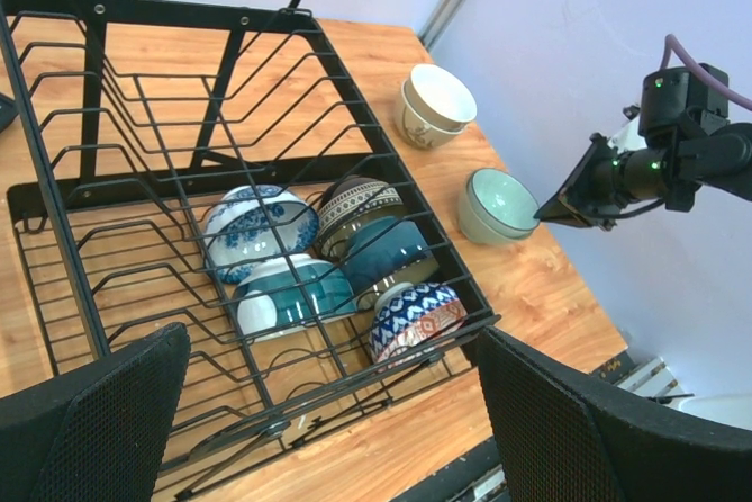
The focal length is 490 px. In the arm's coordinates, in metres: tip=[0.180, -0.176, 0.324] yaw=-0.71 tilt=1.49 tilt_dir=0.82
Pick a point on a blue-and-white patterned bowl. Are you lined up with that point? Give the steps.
Blue-and-white patterned bowl: at (245, 242)
Going straight down, the gripper lands at: (254, 413)
Offset right in the picture: about 0.019 m
Offset up in the picture: about 0.229 m
Picture right, in the arm's axes = (cos(yaw), sin(yaw)) = (cos(-0.71), sin(-0.71)) = (0.758, -0.652)
Picture up, in the arm's axes = (-sin(yaw), cos(yaw)) = (0.652, 0.758)
Move = offset right * picture right + offset up * picture up = 0.019 * (0.758, -0.652) + 0.229 * (0.652, 0.758) = (0.164, 0.161) m
Target = tip + move = (0.180, -0.176) + (0.164, 0.161) = (0.344, -0.015) m
Length of the move = sqrt(0.164^2 + 0.161^2) = 0.230 m
Lined up (within 0.02 m)? 0.230 >= 0.02, so no
